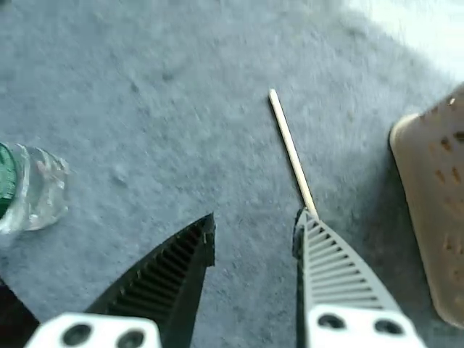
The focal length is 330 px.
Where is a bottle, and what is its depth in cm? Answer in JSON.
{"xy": [34, 175], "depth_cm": 20.8}
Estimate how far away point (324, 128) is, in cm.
23.1
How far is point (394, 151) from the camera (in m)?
0.219
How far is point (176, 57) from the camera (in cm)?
25.9
